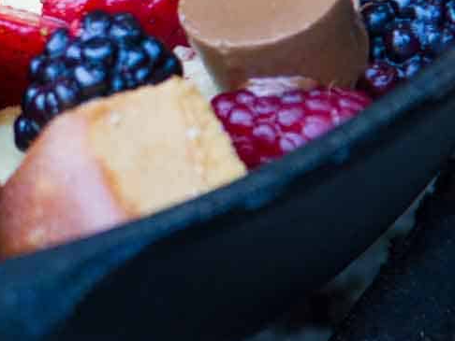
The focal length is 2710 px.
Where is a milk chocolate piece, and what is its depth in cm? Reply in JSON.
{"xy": [275, 15], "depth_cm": 28.3}
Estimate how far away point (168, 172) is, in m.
0.265
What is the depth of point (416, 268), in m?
0.296
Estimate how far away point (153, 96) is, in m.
0.269
